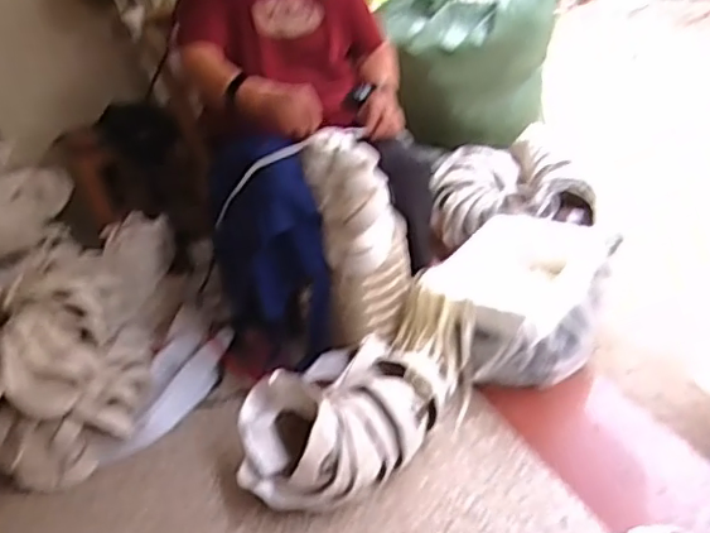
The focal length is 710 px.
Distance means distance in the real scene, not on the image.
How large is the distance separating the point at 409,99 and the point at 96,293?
1.14 m

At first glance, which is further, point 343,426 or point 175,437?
point 175,437

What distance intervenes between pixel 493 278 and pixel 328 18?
65.8cm

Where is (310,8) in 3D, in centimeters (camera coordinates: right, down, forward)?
(-9.1, -53.4, 149.9)

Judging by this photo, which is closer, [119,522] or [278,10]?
[119,522]

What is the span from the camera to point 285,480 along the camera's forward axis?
44.16 inches

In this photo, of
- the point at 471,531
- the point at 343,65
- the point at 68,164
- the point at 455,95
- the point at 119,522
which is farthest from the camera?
the point at 455,95

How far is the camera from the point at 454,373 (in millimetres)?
1343

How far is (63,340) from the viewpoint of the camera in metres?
1.31

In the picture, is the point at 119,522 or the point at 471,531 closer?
the point at 471,531

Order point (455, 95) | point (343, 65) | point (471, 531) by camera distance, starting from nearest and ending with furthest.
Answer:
point (471, 531)
point (343, 65)
point (455, 95)

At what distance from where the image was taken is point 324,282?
4.459ft

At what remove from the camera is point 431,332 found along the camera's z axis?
134.7cm

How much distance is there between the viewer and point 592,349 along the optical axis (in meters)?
1.37

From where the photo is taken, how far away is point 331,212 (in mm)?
1286

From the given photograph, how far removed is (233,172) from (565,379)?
0.84 metres

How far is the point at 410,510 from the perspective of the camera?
1.12 meters

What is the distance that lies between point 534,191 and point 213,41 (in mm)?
843

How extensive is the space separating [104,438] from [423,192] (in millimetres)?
777

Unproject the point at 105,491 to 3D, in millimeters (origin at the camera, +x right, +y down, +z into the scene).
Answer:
(-449, 405, 1280)

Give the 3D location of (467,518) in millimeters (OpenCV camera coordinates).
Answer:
(174, 389, 1091)

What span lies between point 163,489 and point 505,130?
1.49 meters

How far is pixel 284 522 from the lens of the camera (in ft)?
3.79
